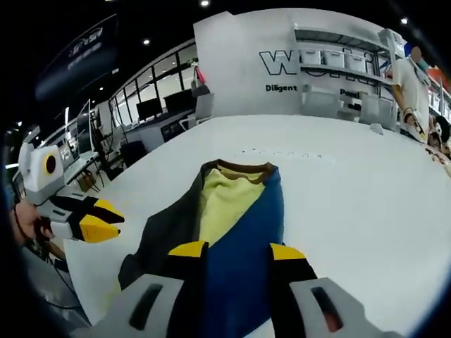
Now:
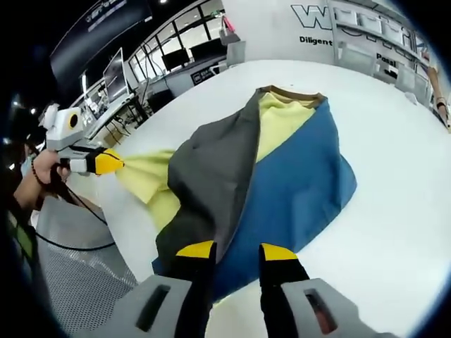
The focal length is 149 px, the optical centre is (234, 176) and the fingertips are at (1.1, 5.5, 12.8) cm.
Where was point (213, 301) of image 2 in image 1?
out of view
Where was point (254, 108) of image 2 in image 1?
[192, 196]
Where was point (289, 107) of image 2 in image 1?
[236, 185]
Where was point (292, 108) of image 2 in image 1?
[239, 186]
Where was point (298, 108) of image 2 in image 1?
[245, 185]
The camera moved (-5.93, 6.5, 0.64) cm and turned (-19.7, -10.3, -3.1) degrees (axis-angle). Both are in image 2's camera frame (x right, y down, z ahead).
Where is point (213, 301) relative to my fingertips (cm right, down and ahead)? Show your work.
Match in image 1: out of view, so can't triangulate
Depth by eye ≈ 10.8 cm
Right of the camera ≈ -2.1 cm
Down from the camera ≈ 12.5 cm
From the fingertips = (right, down, depth) - fingertips = (-2.1, 12.5, 10.8) - (1.1, 5.5, 12.8) = (-3.2, 7.0, -2.0) cm
Would the fingertips close on that exact spot? no
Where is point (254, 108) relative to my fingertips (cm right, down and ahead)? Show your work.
Match in image 1: (192, 196)
Lens distortion: too large to triangulate
Depth by eye ≈ 28.0 cm
Right of the camera ≈ 4.1 cm
Down from the camera ≈ -14.0 cm
From the fingertips = (right, down, depth) - fingertips = (4.1, -14.0, 28.0) - (1.1, 5.5, 12.8) = (3.0, -19.5, 15.2) cm
Would the fingertips close on that exact spot? no
